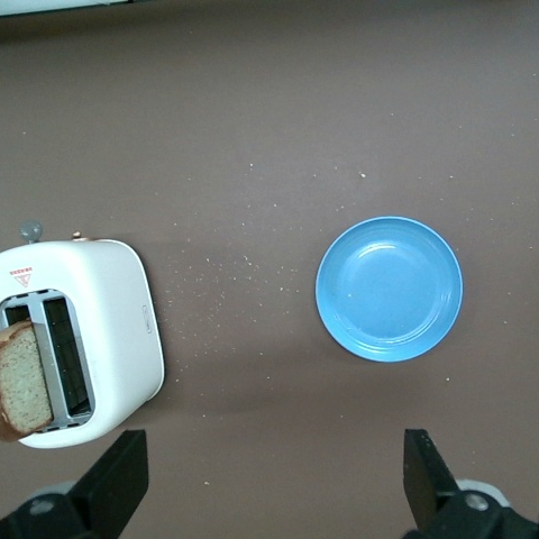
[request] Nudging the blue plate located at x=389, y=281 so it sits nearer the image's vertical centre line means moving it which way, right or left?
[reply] left
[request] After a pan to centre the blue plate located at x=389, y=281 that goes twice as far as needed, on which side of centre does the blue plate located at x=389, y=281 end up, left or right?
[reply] left
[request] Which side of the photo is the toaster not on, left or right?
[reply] right
